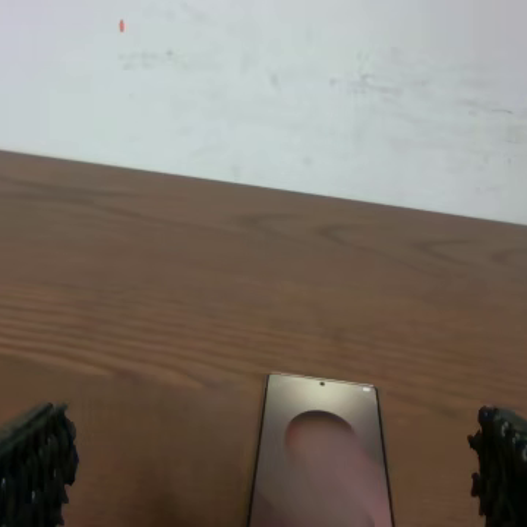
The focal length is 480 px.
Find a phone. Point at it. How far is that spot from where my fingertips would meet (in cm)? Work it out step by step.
Where the fingertips would meet: at (280, 432), depth ≈ 9.5 cm
Phone: at (321, 469), depth ≈ 27.6 cm
Ahead = object depth - fingertip depth = 27.6 - 9.5 = 18.1 cm
Right of the fingertips ≈ 2.2 cm
Down from the fingertips ≈ 8.5 cm
Straight-line distance = √(ahead² + right² + down²) = √(18.1² + 2.2² + 8.5²) = 20.1 cm
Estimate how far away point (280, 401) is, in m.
0.31
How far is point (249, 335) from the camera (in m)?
0.37
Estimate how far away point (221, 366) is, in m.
0.33
